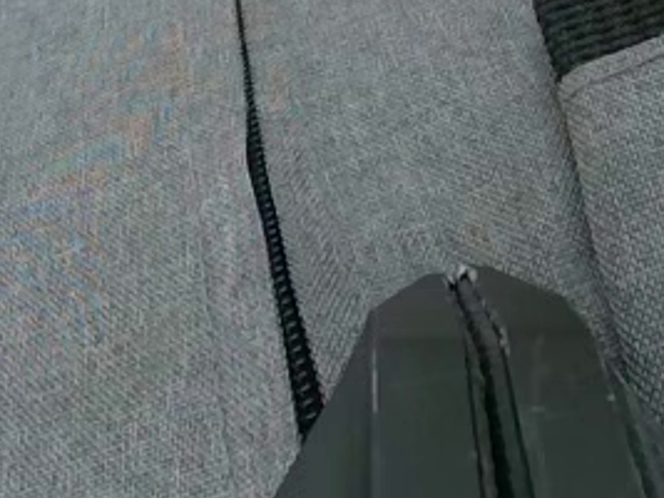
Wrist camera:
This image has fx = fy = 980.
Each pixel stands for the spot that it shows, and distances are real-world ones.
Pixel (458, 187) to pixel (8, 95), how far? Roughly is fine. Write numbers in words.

seventy-seven millimetres

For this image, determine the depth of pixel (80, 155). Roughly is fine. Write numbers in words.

one hundred thirty-three millimetres

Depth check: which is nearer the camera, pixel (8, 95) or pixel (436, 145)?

pixel (436, 145)

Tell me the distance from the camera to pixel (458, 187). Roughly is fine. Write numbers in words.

one hundred eight millimetres

